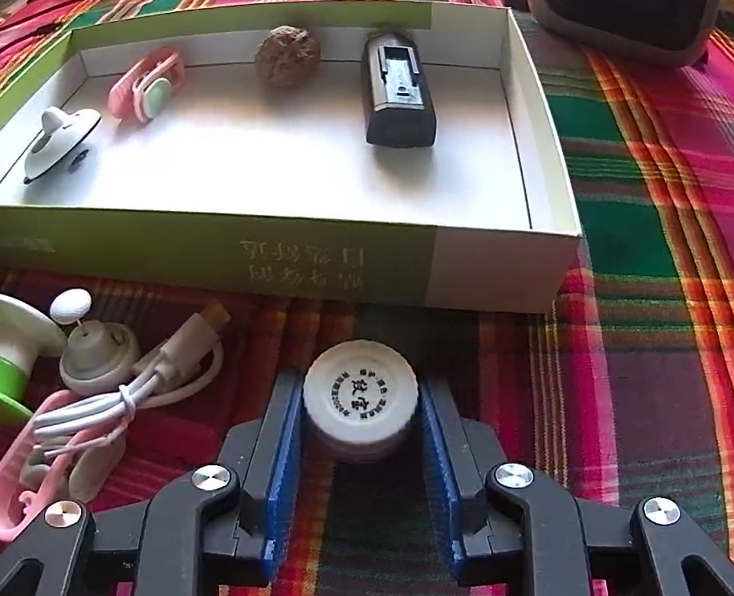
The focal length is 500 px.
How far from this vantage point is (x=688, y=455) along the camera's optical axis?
0.12 metres

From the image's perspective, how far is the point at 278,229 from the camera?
122 millimetres

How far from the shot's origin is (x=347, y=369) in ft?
0.38

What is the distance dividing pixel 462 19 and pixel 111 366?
204 mm

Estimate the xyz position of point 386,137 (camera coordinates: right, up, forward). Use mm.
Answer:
(8, 61, 182)

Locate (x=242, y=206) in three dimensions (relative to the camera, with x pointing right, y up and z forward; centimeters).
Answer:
(-4.5, 3.3, 17.2)

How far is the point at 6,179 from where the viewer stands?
18.8 centimetres

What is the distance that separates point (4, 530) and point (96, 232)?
90mm

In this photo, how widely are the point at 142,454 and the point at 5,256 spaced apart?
9.7 cm

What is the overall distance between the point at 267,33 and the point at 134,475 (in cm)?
20.4

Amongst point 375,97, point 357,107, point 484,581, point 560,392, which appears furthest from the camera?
point 357,107

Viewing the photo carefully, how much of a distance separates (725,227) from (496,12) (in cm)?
14.0

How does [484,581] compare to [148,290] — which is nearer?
[484,581]

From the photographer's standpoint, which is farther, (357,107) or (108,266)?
(357,107)

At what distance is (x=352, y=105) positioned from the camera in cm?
20.4

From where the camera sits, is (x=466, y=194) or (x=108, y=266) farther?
(x=466, y=194)

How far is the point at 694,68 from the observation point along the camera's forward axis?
241mm

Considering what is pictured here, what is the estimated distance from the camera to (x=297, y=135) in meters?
0.19

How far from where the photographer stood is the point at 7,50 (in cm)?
29.2

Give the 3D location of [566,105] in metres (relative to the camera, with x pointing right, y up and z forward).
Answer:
(0.096, 0.090, 0.209)

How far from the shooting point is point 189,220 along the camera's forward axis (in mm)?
122

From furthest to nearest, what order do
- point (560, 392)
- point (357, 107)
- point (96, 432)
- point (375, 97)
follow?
point (357, 107), point (375, 97), point (560, 392), point (96, 432)

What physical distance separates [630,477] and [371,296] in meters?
0.09
